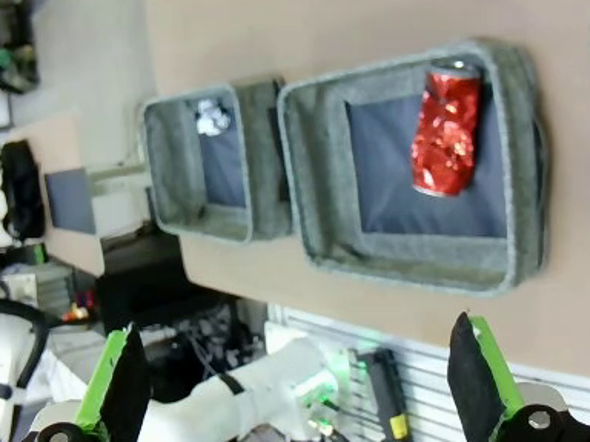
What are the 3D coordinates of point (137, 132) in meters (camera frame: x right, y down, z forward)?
(-0.915, -0.512, 3.186)

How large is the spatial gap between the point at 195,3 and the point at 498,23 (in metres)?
0.553

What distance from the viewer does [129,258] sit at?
6.696ft

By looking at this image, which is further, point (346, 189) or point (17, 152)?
point (17, 152)

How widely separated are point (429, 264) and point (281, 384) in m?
0.458

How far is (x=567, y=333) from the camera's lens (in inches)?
20.05

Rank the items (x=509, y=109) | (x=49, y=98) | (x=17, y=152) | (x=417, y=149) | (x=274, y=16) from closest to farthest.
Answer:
(x=509, y=109) → (x=417, y=149) → (x=274, y=16) → (x=17, y=152) → (x=49, y=98)

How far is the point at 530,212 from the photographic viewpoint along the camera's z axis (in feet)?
1.573

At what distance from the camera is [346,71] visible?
1.826ft

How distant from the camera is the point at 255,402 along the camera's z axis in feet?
3.075

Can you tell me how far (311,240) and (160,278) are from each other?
145.0cm

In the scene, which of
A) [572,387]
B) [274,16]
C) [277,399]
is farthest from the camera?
[277,399]

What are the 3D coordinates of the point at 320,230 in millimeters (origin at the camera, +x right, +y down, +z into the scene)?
(31, 12, 685)

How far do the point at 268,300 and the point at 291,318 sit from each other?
0.224m

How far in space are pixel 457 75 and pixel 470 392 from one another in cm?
42.2

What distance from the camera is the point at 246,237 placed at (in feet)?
2.440

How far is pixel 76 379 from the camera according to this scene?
2289 mm

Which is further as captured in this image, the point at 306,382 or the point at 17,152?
the point at 17,152

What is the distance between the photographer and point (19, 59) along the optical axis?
4535 millimetres

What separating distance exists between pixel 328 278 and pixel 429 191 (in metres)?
0.260

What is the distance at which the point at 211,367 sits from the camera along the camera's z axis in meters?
2.734

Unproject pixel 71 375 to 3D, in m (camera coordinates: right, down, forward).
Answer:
(-0.983, 0.701, 2.330)

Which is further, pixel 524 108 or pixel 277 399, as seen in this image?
pixel 277 399
